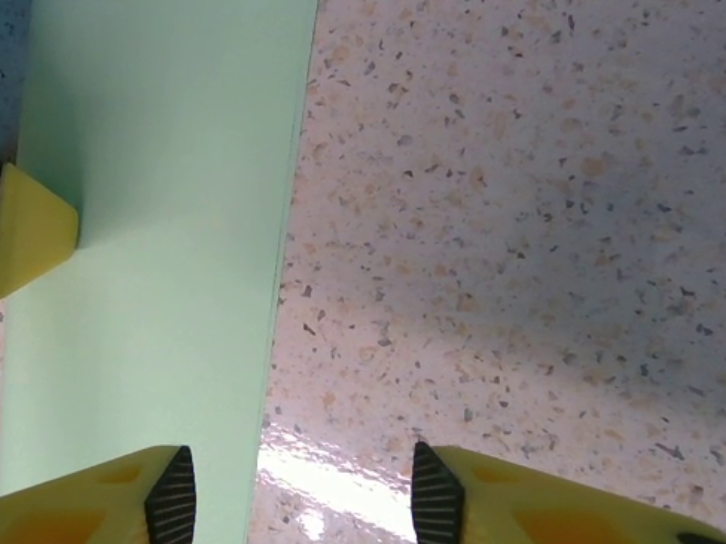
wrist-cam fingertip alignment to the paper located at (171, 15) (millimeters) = left: 38; up: 61
